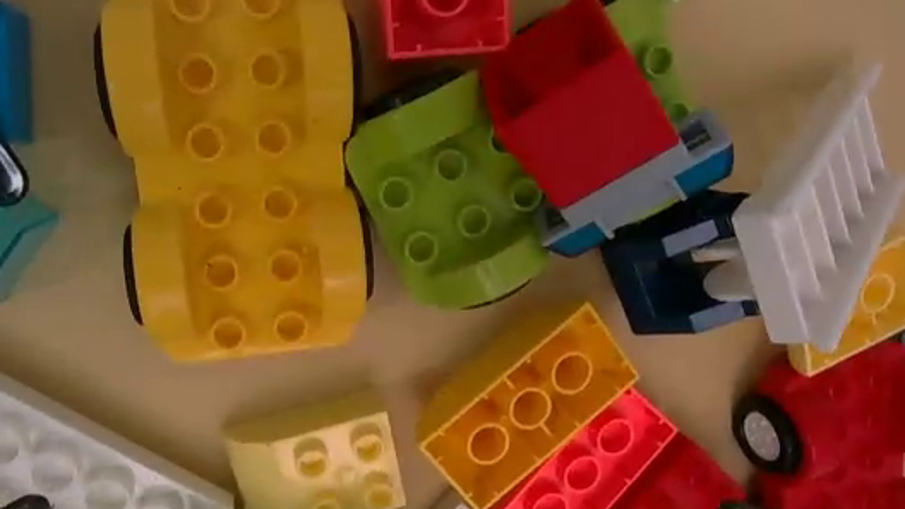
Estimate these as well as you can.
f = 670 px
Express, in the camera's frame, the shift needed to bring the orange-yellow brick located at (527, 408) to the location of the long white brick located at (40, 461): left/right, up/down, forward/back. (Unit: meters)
Left 0.14 m, then down 0.01 m, then back 0.02 m
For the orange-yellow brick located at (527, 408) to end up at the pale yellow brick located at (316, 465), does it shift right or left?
Left
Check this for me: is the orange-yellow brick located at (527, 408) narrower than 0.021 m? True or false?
False
